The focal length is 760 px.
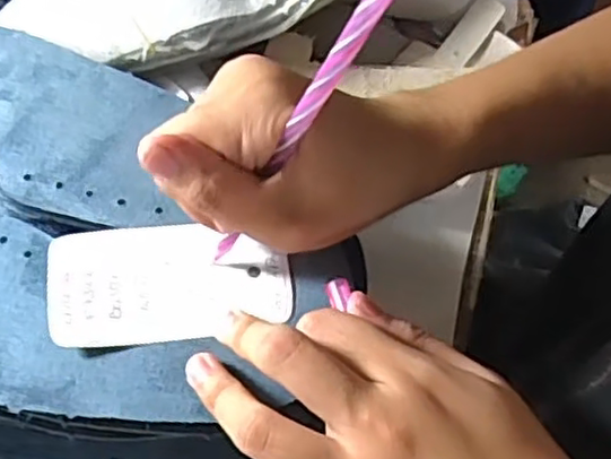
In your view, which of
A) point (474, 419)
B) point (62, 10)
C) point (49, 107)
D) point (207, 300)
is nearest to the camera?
point (474, 419)

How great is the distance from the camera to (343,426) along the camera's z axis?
26.8 cm

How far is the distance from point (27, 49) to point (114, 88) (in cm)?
5.7

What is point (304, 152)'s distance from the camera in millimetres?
282

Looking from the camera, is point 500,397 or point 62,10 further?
point 62,10

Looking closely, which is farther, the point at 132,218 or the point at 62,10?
the point at 62,10

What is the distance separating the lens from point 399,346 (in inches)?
11.42

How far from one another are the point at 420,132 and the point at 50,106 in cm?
18.1

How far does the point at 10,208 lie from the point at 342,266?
0.509 feet

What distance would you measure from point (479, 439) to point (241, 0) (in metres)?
0.308

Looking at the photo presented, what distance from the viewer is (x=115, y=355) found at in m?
0.313

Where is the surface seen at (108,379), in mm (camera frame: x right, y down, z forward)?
(-82, 62, 310)

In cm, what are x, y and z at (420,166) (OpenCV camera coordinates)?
(4.8, -2.7, 32.3)

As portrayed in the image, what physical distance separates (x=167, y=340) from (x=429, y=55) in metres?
0.309

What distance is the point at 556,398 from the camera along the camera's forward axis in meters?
0.354

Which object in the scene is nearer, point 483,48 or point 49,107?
point 49,107

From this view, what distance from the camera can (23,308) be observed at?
322 millimetres

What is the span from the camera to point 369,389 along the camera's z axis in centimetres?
27.3

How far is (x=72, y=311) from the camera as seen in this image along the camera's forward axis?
1.034ft

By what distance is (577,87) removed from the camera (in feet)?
1.157

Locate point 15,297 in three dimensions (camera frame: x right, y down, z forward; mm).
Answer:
(-128, 30, 324)

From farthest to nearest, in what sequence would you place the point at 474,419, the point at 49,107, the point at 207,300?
the point at 49,107, the point at 207,300, the point at 474,419

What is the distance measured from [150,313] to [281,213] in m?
0.080
